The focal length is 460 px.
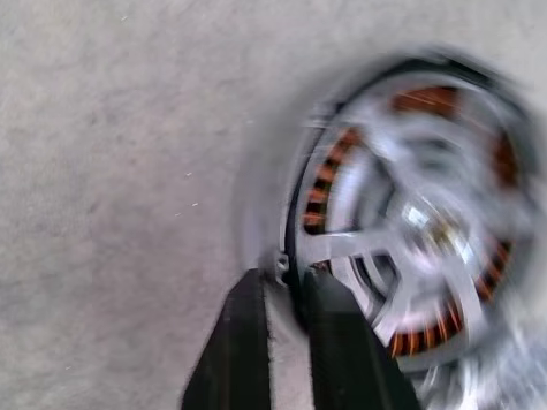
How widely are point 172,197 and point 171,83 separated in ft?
0.091

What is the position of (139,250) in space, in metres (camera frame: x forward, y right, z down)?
(0.107, -0.032, 0.011)

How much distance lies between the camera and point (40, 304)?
0.096 meters

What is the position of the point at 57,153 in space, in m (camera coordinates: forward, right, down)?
(0.095, -0.047, -0.011)

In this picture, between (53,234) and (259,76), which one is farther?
(259,76)

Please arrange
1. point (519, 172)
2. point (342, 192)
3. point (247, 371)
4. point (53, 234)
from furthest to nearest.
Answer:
point (519, 172), point (342, 192), point (53, 234), point (247, 371)

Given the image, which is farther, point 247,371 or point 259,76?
point 259,76

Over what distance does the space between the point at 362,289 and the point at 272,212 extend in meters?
0.031

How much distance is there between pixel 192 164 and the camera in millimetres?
114

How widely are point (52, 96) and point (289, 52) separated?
66 millimetres

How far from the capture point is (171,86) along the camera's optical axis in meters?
0.110

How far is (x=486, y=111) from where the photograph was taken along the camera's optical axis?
138mm

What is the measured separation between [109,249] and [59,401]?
0.037m

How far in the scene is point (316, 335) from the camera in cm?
7.8

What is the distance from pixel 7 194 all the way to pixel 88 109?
0.082 feet

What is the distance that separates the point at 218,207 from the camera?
11.8cm

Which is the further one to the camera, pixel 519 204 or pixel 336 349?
pixel 519 204

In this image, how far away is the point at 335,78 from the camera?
12.6 cm

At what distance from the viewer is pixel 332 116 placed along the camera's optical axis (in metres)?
0.119

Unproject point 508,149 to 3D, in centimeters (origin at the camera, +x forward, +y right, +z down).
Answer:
(14.3, 7.0, -1.7)

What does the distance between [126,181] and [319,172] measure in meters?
0.047

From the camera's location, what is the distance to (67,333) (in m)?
0.099

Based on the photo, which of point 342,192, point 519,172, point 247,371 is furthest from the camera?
point 519,172
